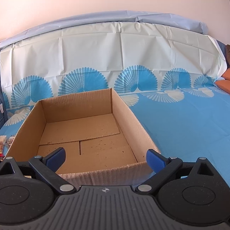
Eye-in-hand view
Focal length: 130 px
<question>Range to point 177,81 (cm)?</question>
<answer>It's about 77.9 centimeters away.</answer>
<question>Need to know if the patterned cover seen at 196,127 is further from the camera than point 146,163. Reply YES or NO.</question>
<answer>YES.</answer>
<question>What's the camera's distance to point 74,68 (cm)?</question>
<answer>Point 74,68 sits about 62.9 centimeters away.</answer>
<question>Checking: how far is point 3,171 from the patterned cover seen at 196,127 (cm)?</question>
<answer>roughly 54.3 centimeters</answer>
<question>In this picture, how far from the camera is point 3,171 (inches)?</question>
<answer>About 2.4 inches.</answer>
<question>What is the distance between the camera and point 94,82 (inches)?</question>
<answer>Looks like 26.6 inches.</answer>
